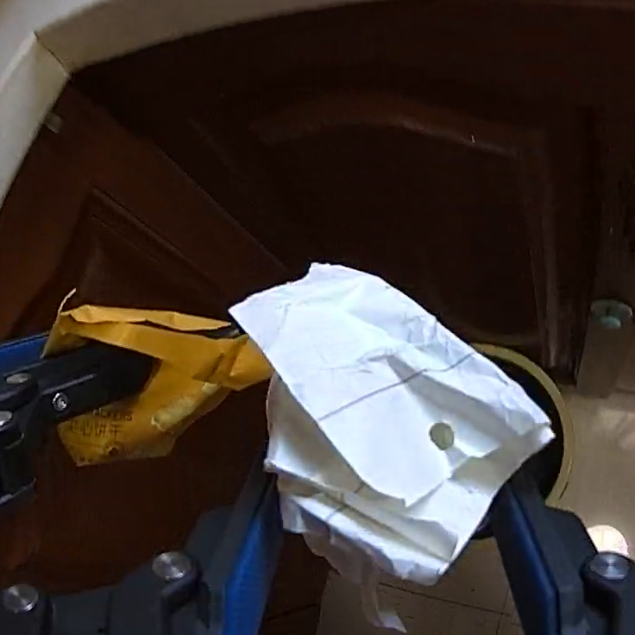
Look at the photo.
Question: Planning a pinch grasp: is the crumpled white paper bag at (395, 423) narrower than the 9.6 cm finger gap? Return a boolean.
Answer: True

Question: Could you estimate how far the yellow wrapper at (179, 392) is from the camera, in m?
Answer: 0.151 m.

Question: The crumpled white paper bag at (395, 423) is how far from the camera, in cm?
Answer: 9.6 cm.

